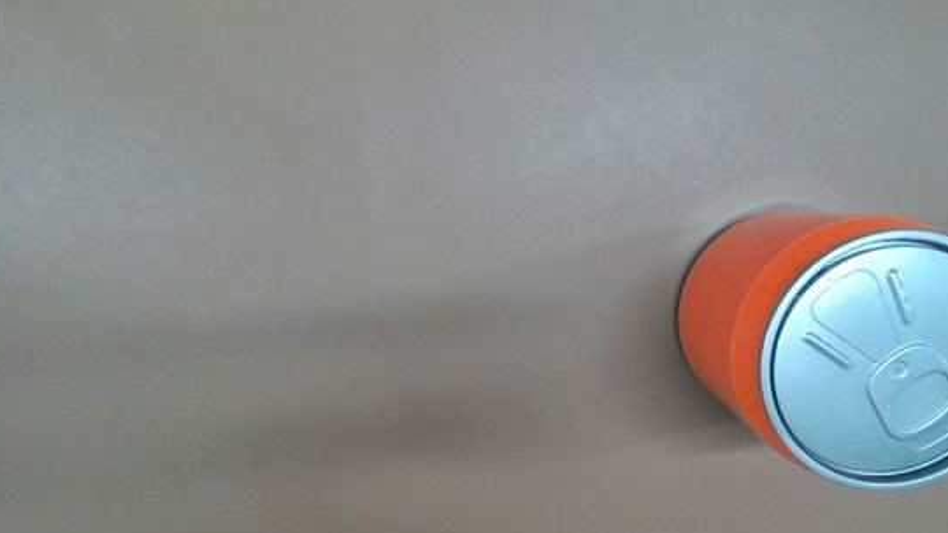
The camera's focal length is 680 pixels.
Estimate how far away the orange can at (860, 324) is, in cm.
41.4
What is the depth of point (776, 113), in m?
0.58
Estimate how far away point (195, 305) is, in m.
0.63
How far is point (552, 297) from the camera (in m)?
0.62
